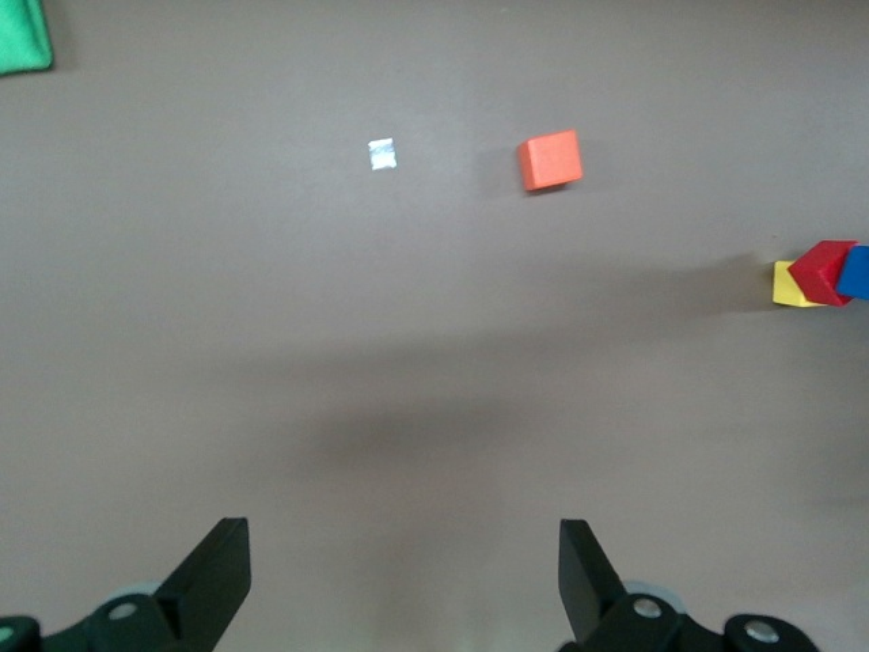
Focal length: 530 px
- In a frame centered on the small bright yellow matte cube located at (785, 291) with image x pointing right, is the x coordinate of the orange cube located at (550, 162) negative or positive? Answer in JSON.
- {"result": "negative"}
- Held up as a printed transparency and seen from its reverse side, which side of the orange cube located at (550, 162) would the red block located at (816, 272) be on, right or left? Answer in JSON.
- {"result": "left"}
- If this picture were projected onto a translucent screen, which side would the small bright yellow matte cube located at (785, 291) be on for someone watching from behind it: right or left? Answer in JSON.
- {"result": "left"}
